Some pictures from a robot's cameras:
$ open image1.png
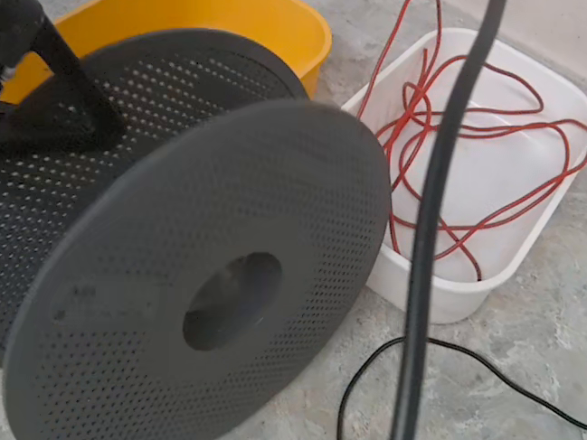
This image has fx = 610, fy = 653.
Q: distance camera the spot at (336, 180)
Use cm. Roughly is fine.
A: 28
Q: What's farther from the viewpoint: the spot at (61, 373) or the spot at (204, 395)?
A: spot at (204, 395)
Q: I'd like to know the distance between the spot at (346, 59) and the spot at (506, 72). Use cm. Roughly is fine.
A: 17
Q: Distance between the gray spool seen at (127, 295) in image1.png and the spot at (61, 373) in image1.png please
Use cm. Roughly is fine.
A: 3
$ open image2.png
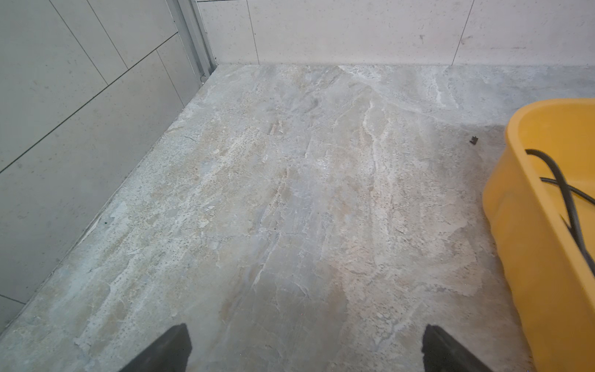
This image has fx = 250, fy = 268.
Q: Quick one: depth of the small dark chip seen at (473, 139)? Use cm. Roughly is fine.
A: 24
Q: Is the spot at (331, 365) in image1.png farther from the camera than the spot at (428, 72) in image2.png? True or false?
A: true
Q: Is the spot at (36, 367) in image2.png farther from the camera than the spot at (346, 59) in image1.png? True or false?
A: false
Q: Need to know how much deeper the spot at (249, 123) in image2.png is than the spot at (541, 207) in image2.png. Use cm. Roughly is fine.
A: 19
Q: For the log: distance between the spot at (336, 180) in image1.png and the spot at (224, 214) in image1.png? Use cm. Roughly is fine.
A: 6
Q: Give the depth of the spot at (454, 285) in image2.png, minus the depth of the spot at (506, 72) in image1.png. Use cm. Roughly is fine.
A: -31
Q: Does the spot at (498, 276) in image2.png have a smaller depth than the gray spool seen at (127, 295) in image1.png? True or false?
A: true
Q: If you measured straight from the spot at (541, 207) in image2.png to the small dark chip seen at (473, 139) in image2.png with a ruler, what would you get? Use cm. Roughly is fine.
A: 15
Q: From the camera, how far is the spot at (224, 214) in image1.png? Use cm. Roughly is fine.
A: 25
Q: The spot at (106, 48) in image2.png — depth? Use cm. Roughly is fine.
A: 30
